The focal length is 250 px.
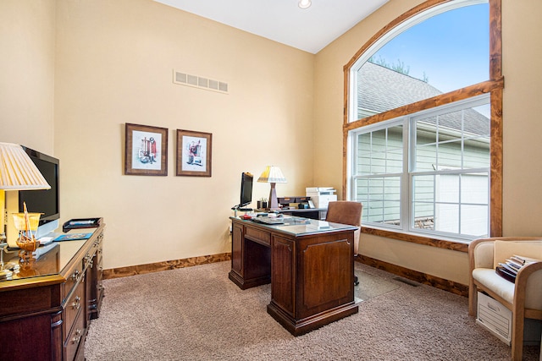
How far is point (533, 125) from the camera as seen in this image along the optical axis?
7.57 feet

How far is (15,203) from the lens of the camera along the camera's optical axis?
154 centimetres

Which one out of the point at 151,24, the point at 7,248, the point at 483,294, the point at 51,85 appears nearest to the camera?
the point at 7,248

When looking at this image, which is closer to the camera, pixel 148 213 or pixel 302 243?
pixel 302 243

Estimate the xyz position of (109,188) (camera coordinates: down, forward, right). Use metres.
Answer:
(0.11, 3.30, -2.13)

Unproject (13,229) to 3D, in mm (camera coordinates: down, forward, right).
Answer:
(295, 1503, -1551)

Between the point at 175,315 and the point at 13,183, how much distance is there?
69.5 inches

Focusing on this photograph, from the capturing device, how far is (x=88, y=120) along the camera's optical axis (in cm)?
319

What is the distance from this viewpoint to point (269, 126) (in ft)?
14.9

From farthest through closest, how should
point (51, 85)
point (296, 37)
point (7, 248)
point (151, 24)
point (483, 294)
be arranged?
point (296, 37) > point (151, 24) > point (51, 85) > point (483, 294) > point (7, 248)

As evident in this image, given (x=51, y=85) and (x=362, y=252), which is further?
(x=362, y=252)

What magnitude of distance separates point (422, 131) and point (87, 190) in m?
4.45

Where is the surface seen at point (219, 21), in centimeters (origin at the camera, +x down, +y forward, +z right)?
(-257, 404, -83)

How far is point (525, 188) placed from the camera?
2.33 m

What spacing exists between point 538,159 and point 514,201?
426mm

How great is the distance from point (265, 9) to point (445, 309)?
445 cm

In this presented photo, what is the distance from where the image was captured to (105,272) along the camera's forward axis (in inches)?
127

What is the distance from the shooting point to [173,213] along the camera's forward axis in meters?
3.68

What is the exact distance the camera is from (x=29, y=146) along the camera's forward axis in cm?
223

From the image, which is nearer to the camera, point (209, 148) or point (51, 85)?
point (51, 85)

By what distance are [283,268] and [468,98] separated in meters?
2.74

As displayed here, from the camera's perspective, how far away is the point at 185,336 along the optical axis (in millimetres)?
2010

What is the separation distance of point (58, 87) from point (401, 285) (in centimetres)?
483
